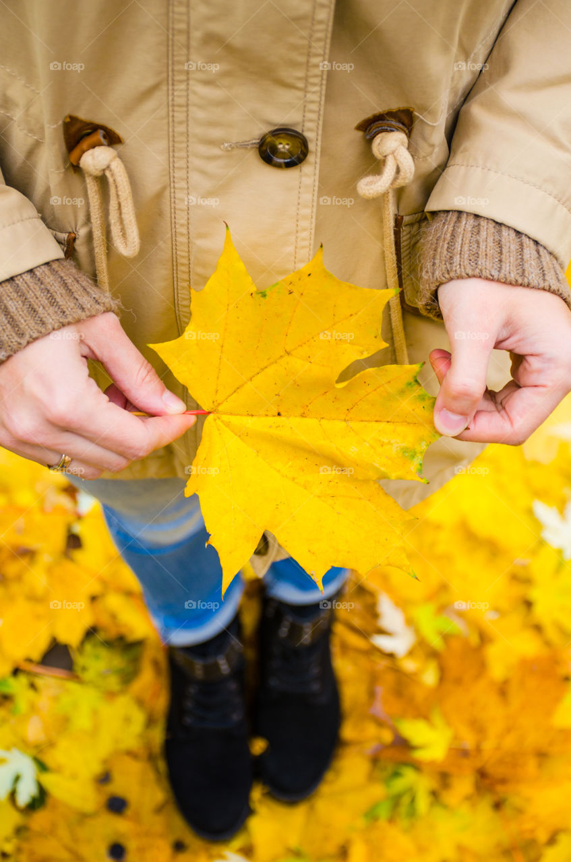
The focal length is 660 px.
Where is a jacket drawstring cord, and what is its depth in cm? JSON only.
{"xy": [386, 188], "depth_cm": 41.2}
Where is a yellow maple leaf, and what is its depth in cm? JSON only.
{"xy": [298, 417], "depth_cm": 43.6}
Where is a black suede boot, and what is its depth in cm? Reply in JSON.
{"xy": [209, 735], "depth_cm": 75.8}
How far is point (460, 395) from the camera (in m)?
0.401
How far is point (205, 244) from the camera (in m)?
0.432
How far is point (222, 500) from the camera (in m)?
0.421
